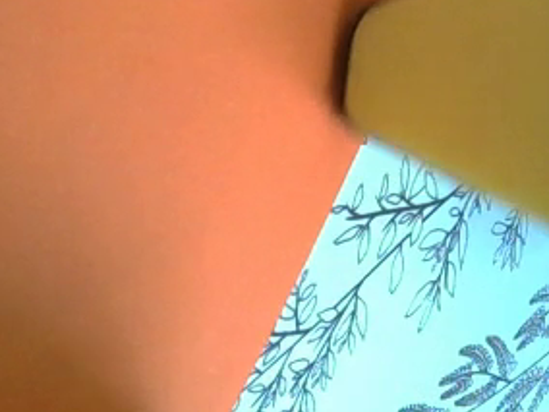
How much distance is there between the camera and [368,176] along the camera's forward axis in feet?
0.36

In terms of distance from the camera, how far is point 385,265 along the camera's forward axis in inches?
4.67

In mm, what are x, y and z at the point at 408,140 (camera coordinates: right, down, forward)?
(15, -8, 92)

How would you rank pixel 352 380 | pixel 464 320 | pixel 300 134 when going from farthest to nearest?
pixel 464 320
pixel 352 380
pixel 300 134

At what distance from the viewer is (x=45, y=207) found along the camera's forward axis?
2.75 inches

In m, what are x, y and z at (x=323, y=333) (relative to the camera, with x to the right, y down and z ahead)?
(0.007, 0.019, 0.111)

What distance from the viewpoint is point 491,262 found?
0.14 meters

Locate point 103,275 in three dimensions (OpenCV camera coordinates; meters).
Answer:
(-0.018, 0.007, 0.077)

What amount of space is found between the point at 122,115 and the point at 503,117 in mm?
40

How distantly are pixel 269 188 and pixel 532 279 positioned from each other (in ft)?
0.28

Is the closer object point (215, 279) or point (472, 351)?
point (215, 279)

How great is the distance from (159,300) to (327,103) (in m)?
0.03

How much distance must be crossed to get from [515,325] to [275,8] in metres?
0.10

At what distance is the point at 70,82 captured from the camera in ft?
0.23

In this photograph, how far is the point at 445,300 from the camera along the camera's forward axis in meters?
0.14

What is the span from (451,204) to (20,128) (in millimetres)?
82

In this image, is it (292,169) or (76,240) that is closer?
(76,240)

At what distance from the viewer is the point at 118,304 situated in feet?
0.26

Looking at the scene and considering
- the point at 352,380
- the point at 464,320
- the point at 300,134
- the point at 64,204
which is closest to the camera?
the point at 64,204

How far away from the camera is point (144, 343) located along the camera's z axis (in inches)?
3.27

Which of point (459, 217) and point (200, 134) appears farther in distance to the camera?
point (459, 217)

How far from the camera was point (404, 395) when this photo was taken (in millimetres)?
132

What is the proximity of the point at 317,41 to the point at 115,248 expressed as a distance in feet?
0.12
